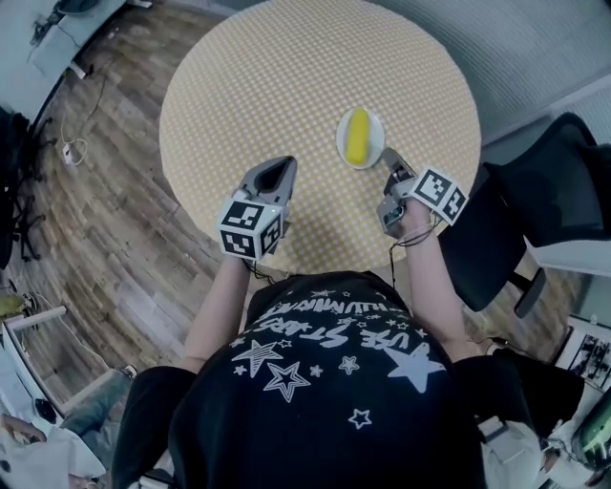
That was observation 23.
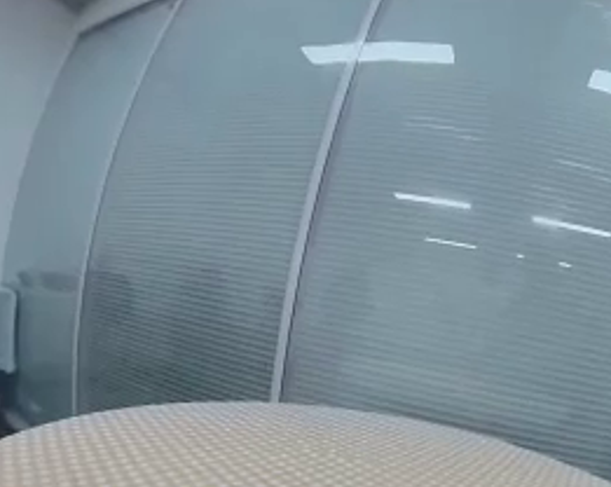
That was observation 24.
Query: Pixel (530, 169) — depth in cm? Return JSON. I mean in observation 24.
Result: {"value_cm": 87.5}
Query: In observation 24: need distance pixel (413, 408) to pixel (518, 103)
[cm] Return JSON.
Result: {"value_cm": 95.5}
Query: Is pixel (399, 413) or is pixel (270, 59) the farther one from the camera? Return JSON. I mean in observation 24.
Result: {"value": "pixel (270, 59)"}
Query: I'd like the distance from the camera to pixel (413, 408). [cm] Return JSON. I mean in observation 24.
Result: {"value_cm": 85.7}
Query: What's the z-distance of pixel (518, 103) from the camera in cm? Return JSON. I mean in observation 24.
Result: {"value_cm": 94.3}
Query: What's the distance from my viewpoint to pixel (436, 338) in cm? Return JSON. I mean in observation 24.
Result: {"value_cm": 87.6}
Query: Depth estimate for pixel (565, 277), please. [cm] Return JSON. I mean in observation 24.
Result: {"value_cm": 75.4}
